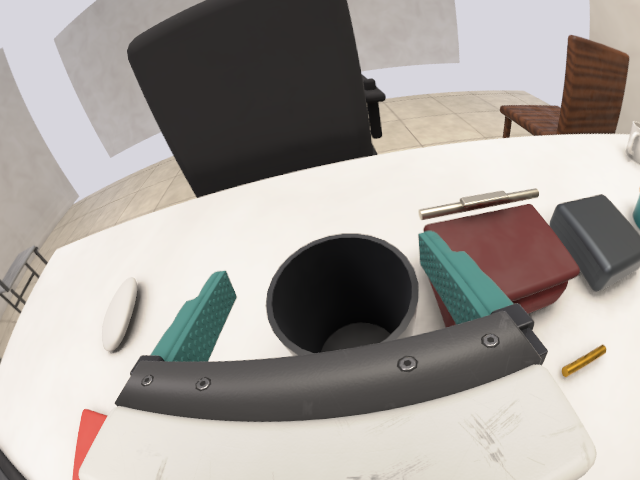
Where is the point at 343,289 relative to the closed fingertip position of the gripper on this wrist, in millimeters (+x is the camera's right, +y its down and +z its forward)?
(19, 27, 81)

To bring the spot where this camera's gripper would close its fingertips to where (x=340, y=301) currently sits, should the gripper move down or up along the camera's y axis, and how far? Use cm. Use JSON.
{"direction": "down", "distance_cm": 4.0}

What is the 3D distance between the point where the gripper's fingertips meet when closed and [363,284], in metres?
0.084

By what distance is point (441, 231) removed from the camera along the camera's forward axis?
0.256 meters

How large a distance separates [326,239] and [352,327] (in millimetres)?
125

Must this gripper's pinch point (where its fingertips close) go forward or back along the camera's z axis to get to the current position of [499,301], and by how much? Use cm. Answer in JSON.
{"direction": "back", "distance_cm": 7.4}

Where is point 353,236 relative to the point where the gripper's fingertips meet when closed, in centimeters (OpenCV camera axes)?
(2.2, -1.8, 3.7)

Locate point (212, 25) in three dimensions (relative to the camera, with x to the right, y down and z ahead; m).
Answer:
(-0.210, -0.420, 0.388)

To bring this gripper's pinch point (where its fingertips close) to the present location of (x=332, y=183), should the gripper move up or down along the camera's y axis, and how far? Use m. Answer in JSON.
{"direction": "up", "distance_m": 0.116}

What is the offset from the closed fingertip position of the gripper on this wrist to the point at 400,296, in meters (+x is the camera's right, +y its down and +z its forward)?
(0.058, 0.026, 0.040)

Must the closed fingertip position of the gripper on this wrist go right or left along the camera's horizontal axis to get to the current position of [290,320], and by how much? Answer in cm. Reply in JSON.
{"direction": "left", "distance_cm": 2.3}

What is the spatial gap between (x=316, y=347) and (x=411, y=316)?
137 mm

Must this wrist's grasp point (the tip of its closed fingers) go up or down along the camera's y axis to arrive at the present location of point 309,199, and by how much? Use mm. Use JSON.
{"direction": "up", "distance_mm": 84}

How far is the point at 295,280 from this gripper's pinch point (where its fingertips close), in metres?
0.050

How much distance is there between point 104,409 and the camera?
240 mm

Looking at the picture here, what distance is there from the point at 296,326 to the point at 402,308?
0.083 m

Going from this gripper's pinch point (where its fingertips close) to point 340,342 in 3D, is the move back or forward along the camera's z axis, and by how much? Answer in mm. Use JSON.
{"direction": "forward", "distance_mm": 112}

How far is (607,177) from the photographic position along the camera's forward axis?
32.7 cm

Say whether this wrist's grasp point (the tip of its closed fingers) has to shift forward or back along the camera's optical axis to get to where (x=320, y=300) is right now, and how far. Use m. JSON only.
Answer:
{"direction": "forward", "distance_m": 0.078}

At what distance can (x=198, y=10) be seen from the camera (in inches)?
14.27
